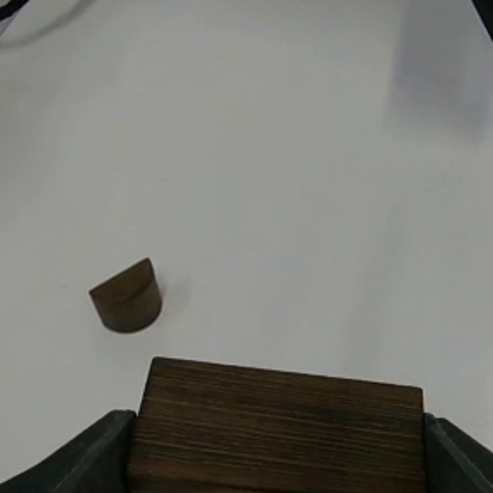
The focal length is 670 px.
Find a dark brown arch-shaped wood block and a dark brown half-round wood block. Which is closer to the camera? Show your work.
Dark brown arch-shaped wood block: at (229, 439), depth ≈ 13.2 cm
Dark brown half-round wood block: at (127, 302), depth ≈ 33.2 cm
Comparison: 13.2 < 33.2
Closer: dark brown arch-shaped wood block
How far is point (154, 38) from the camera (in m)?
0.49
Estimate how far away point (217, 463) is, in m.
0.13
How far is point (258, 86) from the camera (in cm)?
46.2
